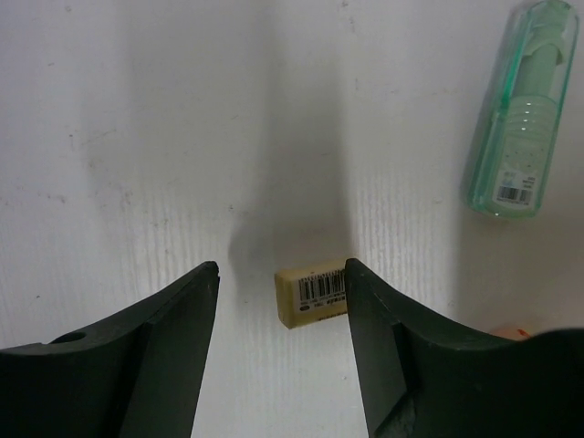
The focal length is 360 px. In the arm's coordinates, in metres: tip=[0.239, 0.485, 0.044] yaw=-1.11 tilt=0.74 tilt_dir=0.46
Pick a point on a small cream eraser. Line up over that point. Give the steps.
Small cream eraser: at (310, 294)
Going straight down, the gripper lands at: (282, 259)
Gap right in the image ≈ 0.013 m
Gap up in the image ≈ -0.011 m
Image right, in the arm's axes = (cos(yaw), sin(yaw)) = (cos(-1.11), sin(-1.11)) = (0.445, -0.896)
Image up, in the arm's axes = (-sin(yaw), cos(yaw)) = (0.896, 0.445)
Move = gap right * image right + gap up * image up = 0.013 * (0.445, -0.896) + (-0.011) * (0.896, 0.445) = (-0.004, -0.017) m
Target = tip + move = (0.239, 0.485) + (-0.004, -0.017) = (0.235, 0.468) m
Length of the move = sqrt((-0.004)^2 + (-0.017)^2) = 0.017 m
Lined up to begin with (within 0.02 m)? 0.017 < 0.02, so yes
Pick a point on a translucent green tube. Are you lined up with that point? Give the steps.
Translucent green tube: at (519, 119)
Going straight down, the gripper lands at: (282, 259)
Gap right in the image ≈ 0.094 m
Gap up in the image ≈ 0.058 m
Image right, in the arm's axes = (cos(yaw), sin(yaw)) = (cos(-1.11), sin(-1.11)) = (0.445, -0.896)
Image up, in the arm's axes = (-sin(yaw), cos(yaw)) = (0.896, 0.445)
Move = gap right * image right + gap up * image up = 0.094 * (0.445, -0.896) + 0.058 * (0.896, 0.445) = (0.094, -0.058) m
Target = tip + move = (0.239, 0.485) + (0.094, -0.058) = (0.333, 0.427) m
Length of the move = sqrt(0.094^2 + (-0.058)^2) = 0.110 m
Lined up (within 0.02 m)? 0.110 >= 0.02, so no
